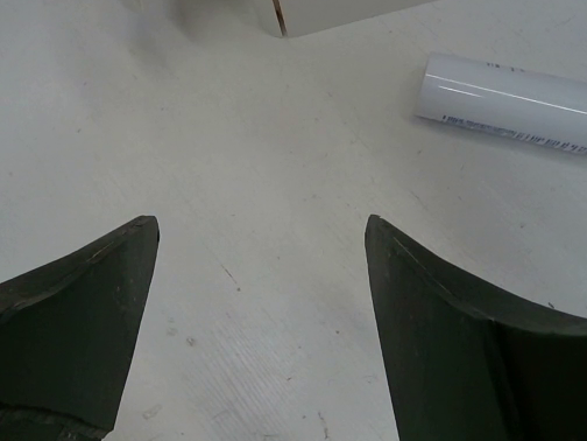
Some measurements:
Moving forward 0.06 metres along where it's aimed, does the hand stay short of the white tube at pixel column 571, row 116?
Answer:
Yes
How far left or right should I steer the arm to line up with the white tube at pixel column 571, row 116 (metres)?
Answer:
0.183 metres to the right
